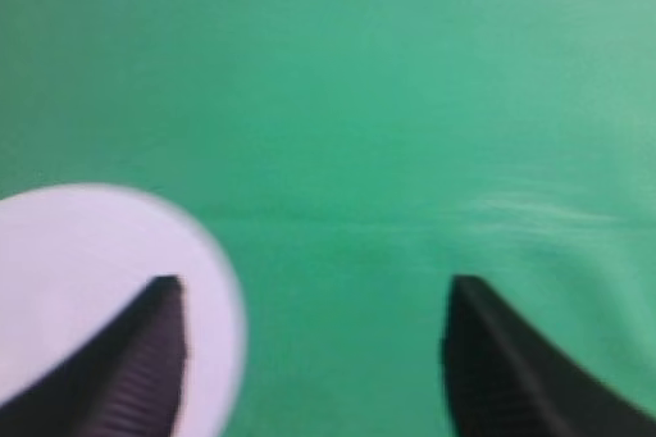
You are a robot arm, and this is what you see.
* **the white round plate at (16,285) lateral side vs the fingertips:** left
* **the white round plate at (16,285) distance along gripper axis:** 6.7 cm
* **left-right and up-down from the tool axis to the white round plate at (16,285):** left 9.3 cm, then down 3.4 cm
